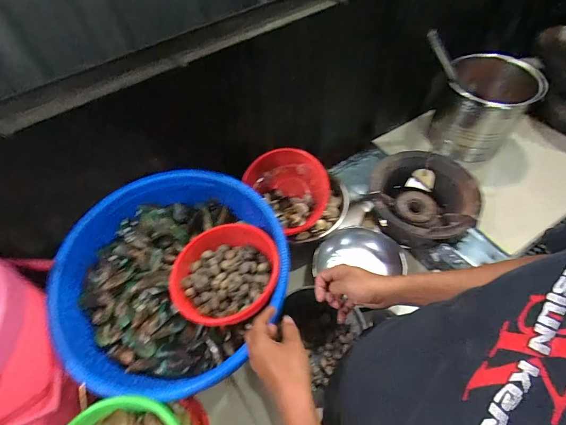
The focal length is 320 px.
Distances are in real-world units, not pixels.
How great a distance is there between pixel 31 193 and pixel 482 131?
129.5 centimetres

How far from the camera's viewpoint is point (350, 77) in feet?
3.375

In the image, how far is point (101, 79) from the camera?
62.3 centimetres

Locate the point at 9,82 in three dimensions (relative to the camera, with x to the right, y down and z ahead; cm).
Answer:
(-74.2, -35.4, 88.2)

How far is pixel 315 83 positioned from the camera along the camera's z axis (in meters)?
1.042

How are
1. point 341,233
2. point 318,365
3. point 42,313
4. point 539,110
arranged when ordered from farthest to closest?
point 539,110 → point 341,233 → point 318,365 → point 42,313

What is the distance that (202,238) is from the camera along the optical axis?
72.9 centimetres

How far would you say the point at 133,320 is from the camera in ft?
2.231

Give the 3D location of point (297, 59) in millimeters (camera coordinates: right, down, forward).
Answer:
(38, -410, 872)

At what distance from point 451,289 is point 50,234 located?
86.4 centimetres

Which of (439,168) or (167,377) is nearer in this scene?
(167,377)

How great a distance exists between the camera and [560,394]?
17.7 cm

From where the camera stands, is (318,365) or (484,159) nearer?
(318,365)

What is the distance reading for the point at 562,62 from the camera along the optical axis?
44.91 inches

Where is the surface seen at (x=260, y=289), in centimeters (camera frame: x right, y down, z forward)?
(-4.7, 16.3, 68.3)

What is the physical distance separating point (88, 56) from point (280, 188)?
685 millimetres

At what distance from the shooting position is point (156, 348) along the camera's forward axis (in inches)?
26.44

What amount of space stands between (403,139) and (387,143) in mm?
64

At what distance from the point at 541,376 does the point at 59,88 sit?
780 millimetres

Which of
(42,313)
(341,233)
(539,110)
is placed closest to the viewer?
(42,313)

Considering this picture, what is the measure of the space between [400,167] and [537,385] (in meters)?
0.868

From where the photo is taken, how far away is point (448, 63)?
1.117 metres

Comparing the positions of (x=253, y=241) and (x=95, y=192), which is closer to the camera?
(x=253, y=241)
